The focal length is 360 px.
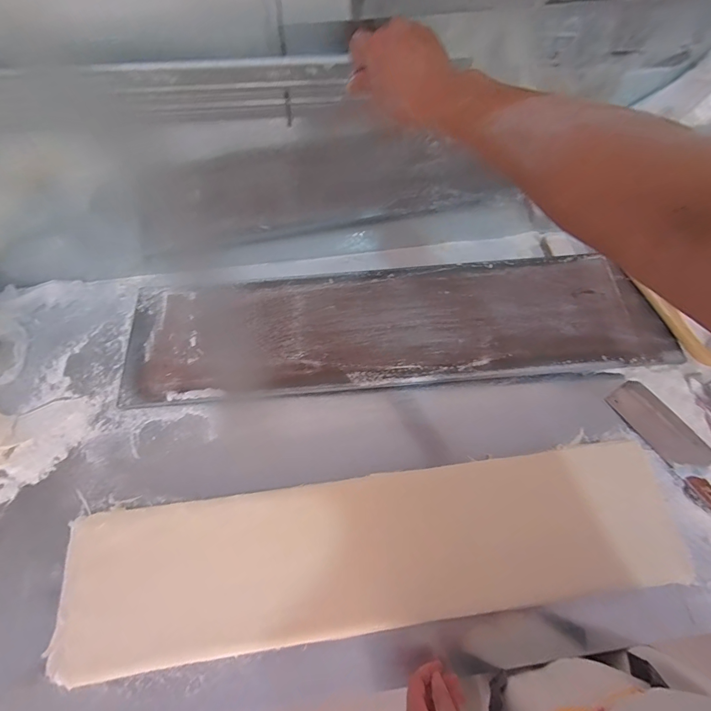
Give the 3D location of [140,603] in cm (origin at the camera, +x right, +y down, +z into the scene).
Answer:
(-33.7, 38.9, 56.3)

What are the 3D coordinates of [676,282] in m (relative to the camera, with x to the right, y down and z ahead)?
(0.219, -0.050, 0.246)

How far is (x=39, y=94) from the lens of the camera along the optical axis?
800 millimetres

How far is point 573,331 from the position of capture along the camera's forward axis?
75.0 cm

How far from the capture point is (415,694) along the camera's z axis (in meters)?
0.468

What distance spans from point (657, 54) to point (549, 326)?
450 millimetres

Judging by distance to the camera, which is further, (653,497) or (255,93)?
(653,497)

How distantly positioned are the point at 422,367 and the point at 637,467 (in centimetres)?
42.5

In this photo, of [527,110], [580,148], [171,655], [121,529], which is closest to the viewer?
[580,148]

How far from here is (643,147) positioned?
24.5cm

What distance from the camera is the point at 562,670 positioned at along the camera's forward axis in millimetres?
522

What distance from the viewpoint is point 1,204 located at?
82.5 cm

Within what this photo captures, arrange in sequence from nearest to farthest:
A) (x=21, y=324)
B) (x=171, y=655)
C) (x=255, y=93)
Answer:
(x=255, y=93)
(x=171, y=655)
(x=21, y=324)

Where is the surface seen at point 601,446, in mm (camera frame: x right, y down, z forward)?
(450, 166, 658)

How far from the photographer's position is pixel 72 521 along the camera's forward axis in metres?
0.616

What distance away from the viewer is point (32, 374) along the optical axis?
2.400ft

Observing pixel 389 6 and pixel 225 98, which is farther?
pixel 389 6

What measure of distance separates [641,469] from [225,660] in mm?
765

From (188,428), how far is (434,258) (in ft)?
2.179

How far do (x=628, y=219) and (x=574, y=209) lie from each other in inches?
1.67

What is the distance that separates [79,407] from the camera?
69.6 centimetres

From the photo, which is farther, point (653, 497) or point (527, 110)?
point (653, 497)

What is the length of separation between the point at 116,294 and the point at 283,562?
67.7 cm
